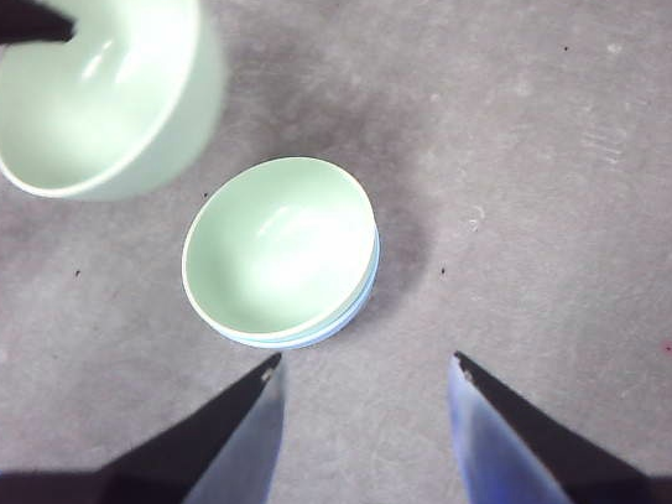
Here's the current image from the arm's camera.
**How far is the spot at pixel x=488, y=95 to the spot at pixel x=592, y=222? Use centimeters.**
14.6 cm

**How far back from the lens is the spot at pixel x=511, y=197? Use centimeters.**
43.0 cm

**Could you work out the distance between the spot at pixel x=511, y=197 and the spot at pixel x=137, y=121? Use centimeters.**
27.6 cm

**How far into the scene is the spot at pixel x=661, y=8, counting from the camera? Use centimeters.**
48.5 cm

